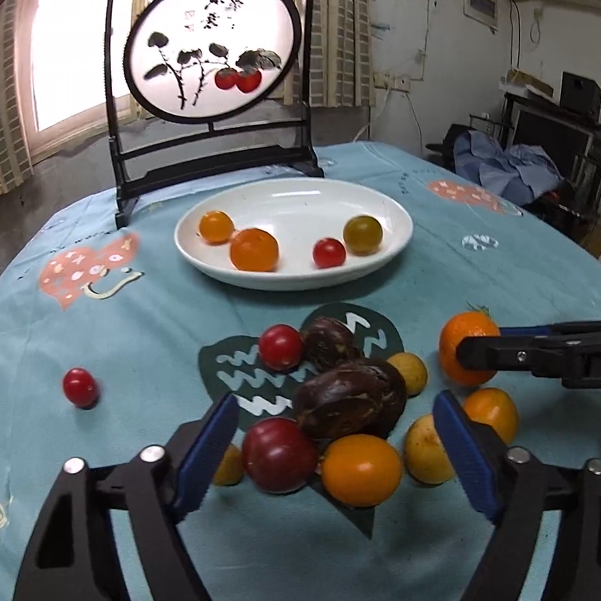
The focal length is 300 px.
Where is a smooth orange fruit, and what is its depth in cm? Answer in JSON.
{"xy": [360, 465], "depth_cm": 12.2}
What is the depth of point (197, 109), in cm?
38.1
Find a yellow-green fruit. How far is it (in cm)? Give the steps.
Pixel: (410, 365)
Edge pixels: (400, 352), (422, 390)
Span in pixels = sqrt((422 - 400)^2 + (390 - 352)^2) = 44 px
True span: about 2.7 cm
Distance from the camera = focal length * true span / span in pixels = 300 * 2.7 / 44 = 18.4 cm
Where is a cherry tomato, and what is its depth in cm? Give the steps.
Pixel: (328, 252)
Edge pixels: (312, 253), (346, 253)
Span in pixels = 346 - 312 = 34 px
True span: about 2.9 cm
Distance from the camera = focal length * true span / span in pixels = 300 * 2.9 / 34 = 25.6 cm
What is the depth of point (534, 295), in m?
0.263
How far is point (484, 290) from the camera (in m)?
0.271
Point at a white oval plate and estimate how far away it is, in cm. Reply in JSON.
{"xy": [300, 212], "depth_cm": 38.0}
